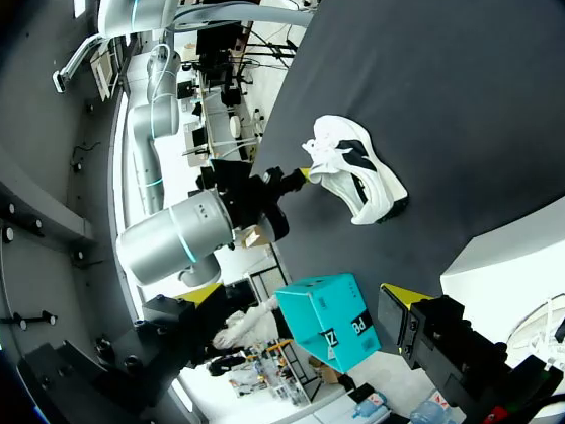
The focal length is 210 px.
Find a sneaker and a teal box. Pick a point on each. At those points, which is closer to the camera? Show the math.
Sneaker: pixel (346, 165), depth ~ 39.4 cm
Teal box: pixel (323, 308), depth ~ 53.6 cm
Comparison: 39.4 < 53.6
Closer to the camera: sneaker
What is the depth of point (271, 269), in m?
3.227
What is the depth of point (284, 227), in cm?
34.5
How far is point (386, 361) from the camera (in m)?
1.716
